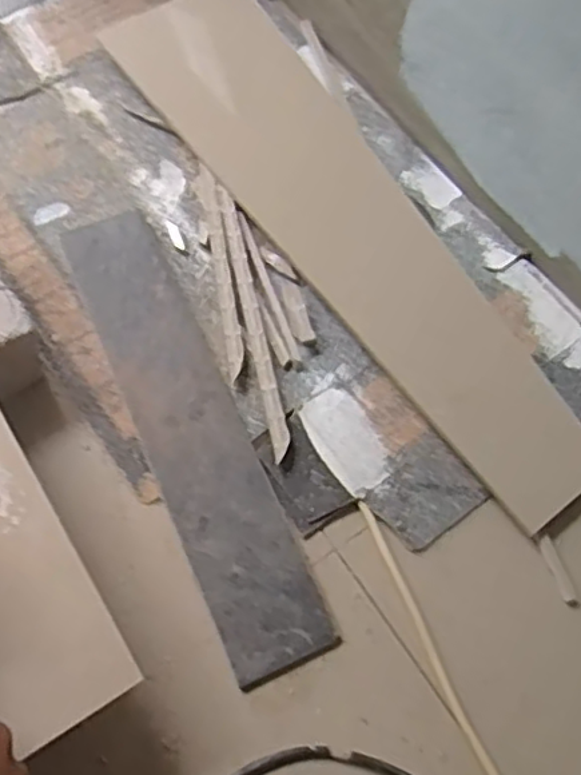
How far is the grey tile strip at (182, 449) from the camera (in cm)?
57.5
